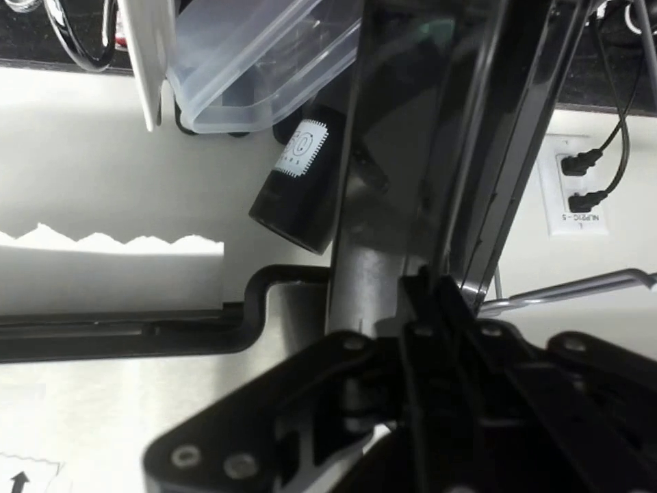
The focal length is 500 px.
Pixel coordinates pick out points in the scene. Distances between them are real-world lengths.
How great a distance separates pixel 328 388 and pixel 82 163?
0.394 metres

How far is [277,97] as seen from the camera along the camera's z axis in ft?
1.368

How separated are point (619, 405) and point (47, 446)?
0.209m

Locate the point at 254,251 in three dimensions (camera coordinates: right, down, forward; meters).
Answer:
(-0.063, 0.004, 0.431)

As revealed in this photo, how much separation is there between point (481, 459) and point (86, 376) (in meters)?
0.189

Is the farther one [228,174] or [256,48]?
[228,174]

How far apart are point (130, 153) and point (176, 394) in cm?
28.1

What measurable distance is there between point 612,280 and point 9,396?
256 millimetres

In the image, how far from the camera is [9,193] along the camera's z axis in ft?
1.354

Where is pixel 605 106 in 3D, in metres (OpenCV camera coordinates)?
(0.271, -0.137, 0.487)

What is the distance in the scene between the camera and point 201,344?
22.5 centimetres

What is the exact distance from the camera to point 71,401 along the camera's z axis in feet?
0.696

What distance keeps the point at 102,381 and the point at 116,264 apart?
0.271ft

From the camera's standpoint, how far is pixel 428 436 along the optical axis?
81 millimetres

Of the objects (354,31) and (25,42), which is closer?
(354,31)

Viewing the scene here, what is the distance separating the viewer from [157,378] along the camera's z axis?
21.9cm

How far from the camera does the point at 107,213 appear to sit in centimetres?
42.2

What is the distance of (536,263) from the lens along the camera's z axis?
460 mm

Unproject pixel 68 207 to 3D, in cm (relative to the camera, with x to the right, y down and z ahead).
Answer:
(-21.3, -3.2, 41.8)

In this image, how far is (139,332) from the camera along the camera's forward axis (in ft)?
0.749

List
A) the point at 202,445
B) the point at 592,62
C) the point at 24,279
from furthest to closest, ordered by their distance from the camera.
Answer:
the point at 592,62 > the point at 24,279 > the point at 202,445

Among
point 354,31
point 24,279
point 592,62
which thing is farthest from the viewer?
point 592,62

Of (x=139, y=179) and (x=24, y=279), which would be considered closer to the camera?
(x=24, y=279)
